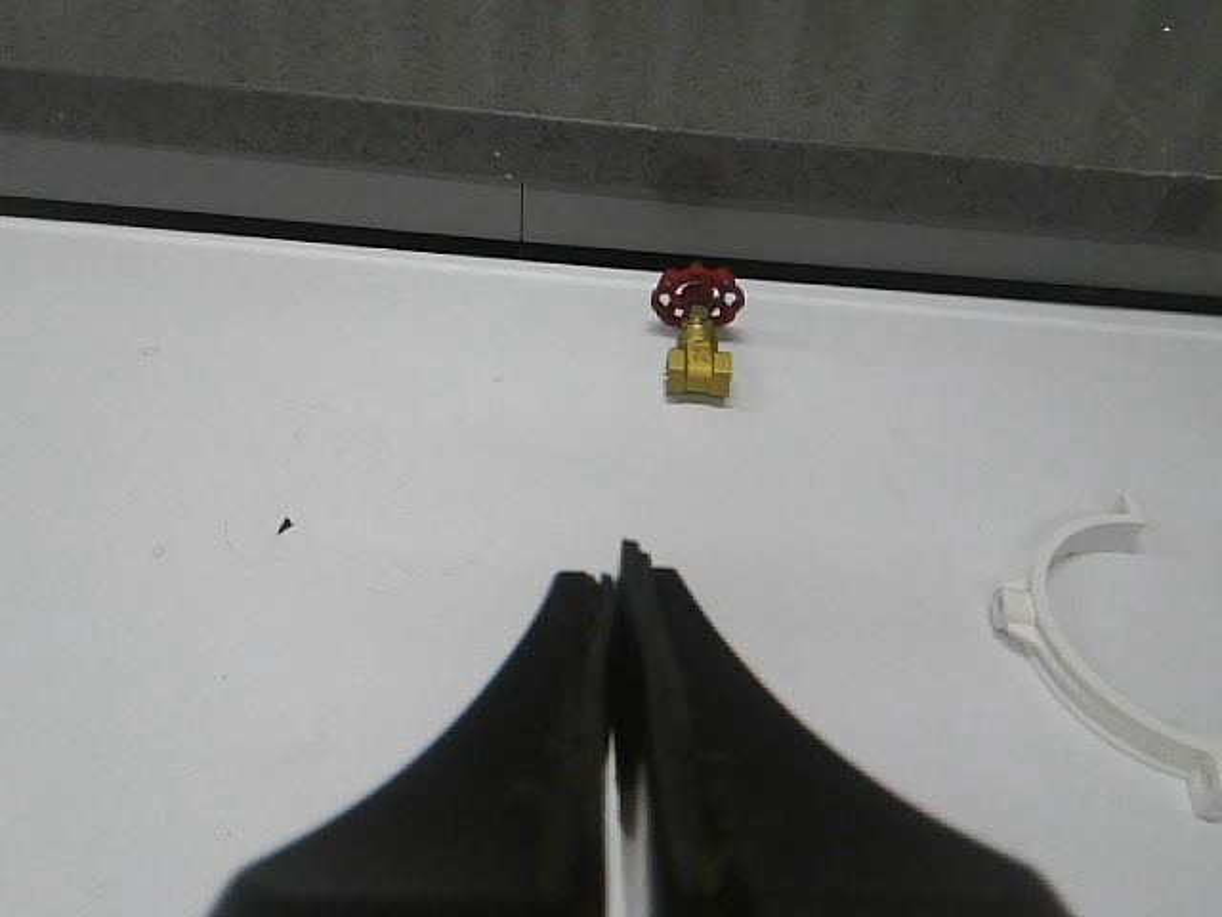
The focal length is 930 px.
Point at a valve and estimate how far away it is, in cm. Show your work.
Pixel: (697, 297)
Opposite edges: (688, 392), (701, 265)
Span in pixels = sqrt((701 - 688)^2 + (392 - 265)^2) = 128 px
Actual span ≈ 7.2 cm
Distance = focal length * actual span / span in pixels = 930 * 7.2 / 128 = 52.3 cm
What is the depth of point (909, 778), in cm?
35.3
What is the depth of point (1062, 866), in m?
0.332
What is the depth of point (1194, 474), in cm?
49.2
